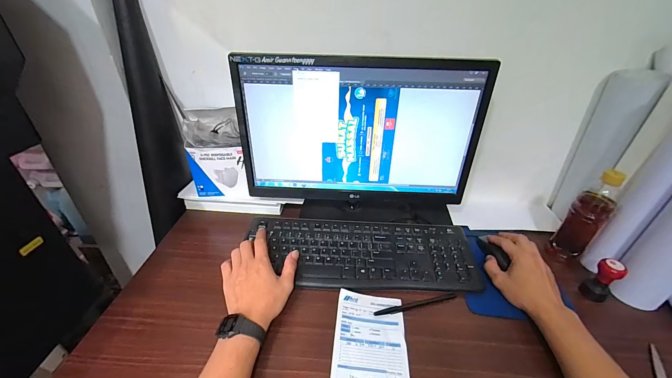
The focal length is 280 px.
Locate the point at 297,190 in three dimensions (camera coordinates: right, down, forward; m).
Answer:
(-0.081, 0.002, 0.596)

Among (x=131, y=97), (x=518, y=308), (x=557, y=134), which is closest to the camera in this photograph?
(x=518, y=308)

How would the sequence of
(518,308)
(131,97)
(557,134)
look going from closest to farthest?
(518,308) < (131,97) < (557,134)

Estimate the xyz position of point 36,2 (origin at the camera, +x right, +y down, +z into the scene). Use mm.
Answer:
(-515, -320, 486)

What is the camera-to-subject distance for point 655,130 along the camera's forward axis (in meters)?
0.459

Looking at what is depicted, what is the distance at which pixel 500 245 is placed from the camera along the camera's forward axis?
20.36 inches

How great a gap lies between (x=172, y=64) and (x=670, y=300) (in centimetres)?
98.5

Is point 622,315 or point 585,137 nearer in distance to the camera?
point 622,315

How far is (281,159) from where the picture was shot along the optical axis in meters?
0.555

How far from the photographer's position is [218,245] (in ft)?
1.871

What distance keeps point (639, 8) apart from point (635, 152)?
0.242 m

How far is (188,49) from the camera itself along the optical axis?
56.4cm

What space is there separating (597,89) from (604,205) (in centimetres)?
23.3

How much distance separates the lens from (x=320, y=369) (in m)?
0.384

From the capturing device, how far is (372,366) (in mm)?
389

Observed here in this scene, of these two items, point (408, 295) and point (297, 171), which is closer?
point (408, 295)

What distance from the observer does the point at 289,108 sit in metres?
0.504

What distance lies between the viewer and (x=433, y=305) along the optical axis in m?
0.474

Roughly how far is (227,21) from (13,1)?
13.45 inches

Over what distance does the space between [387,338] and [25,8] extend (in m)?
0.816

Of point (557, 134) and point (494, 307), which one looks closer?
point (494, 307)

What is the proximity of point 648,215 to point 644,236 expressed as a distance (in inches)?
1.64

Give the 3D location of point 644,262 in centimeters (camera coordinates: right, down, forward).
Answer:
(52.4, 12.4, 48.2)
